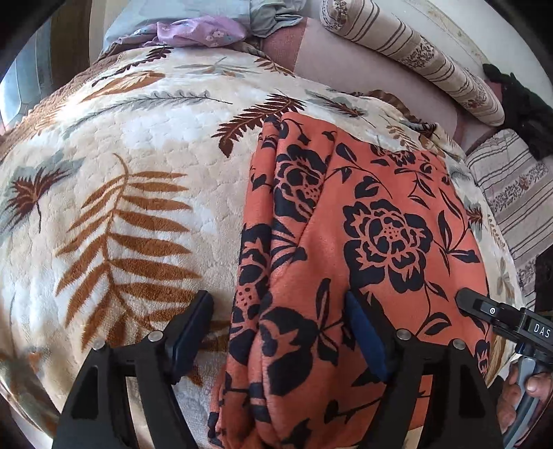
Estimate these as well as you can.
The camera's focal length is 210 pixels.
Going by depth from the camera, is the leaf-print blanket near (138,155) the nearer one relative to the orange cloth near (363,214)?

No.

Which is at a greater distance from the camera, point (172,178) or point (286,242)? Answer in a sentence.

Point (172,178) is more distant.

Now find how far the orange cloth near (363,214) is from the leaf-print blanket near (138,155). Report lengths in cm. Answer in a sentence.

I'd say 19.3 cm.

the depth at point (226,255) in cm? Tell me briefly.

Looks like 13.3 cm.

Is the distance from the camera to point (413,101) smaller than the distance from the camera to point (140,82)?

No.

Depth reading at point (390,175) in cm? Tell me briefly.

16.5 cm from the camera.

